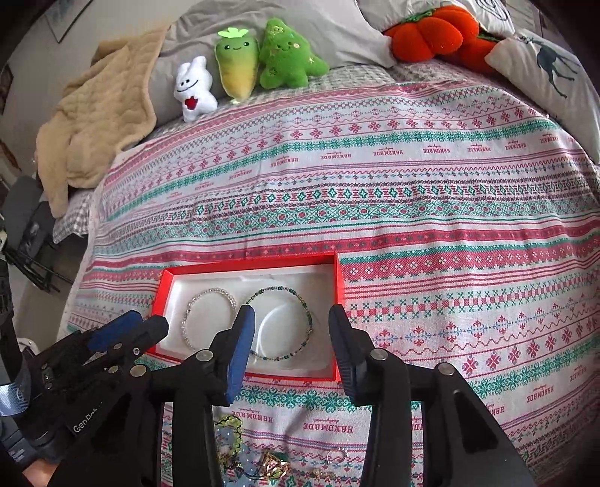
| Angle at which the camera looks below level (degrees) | 56° |
